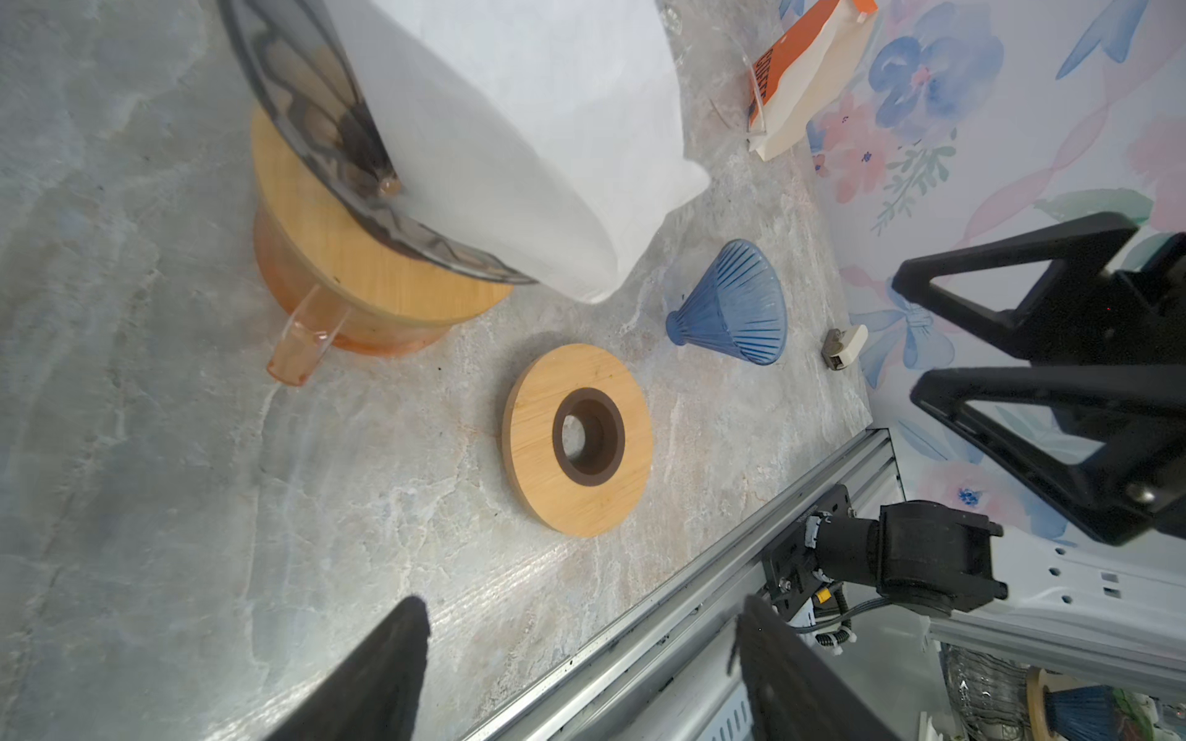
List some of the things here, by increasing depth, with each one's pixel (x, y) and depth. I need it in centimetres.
- white paper coffee filter: [544, 138]; 8.1 cm
- round wooden ring: [590, 494]; 27.1 cm
- orange and white package: [810, 65]; 45.9 cm
- round wooden ring: [1036, 688]; 59.5 cm

